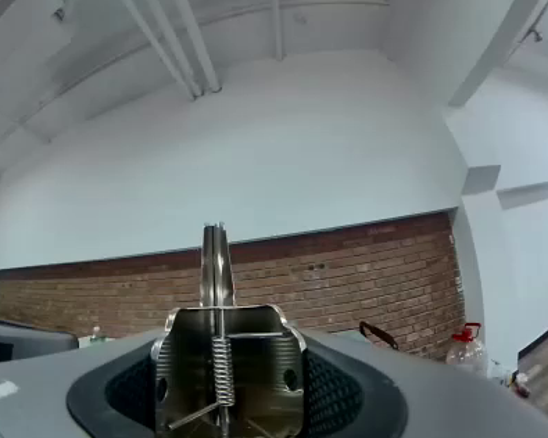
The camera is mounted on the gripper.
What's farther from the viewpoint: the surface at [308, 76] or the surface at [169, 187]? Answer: the surface at [308, 76]
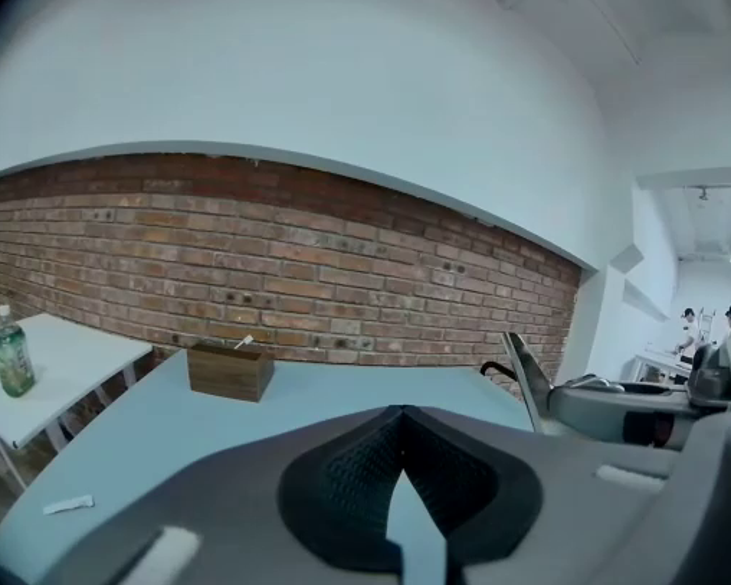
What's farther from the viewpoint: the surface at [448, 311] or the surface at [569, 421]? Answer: the surface at [448, 311]
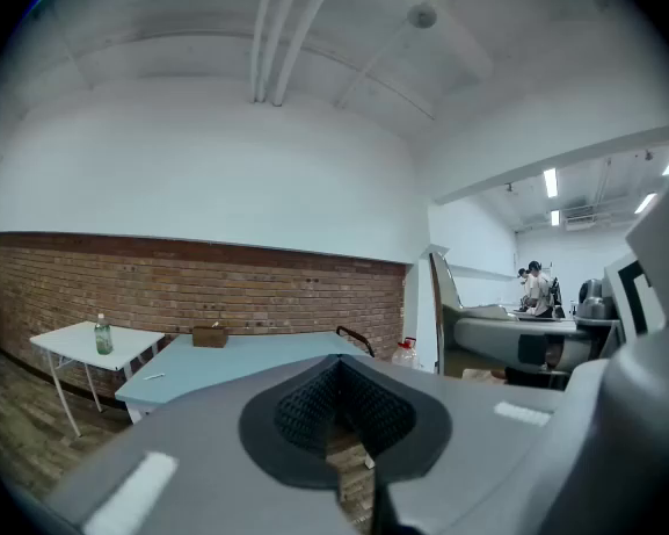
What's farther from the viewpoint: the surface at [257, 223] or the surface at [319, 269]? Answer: the surface at [319, 269]
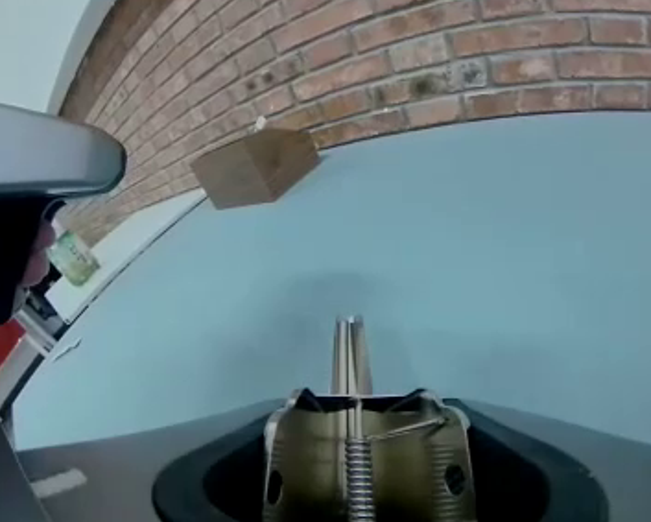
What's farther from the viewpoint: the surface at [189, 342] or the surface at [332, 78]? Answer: the surface at [332, 78]
